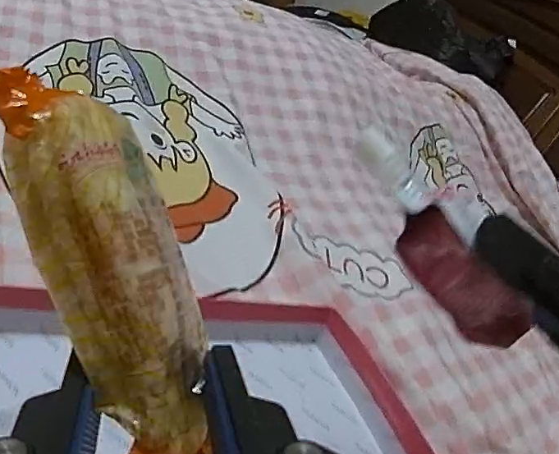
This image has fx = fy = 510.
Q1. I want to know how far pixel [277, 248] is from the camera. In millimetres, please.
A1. Roughly 449mm from the viewpoint.

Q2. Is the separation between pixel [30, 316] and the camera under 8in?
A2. No

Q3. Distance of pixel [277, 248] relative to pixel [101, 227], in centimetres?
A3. 35.7cm or so.

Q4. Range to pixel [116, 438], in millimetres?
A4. 232mm from the camera.

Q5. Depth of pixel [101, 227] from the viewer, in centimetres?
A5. 9.4cm from the camera.

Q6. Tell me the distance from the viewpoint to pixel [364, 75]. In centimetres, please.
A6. The depth is 79.2cm.

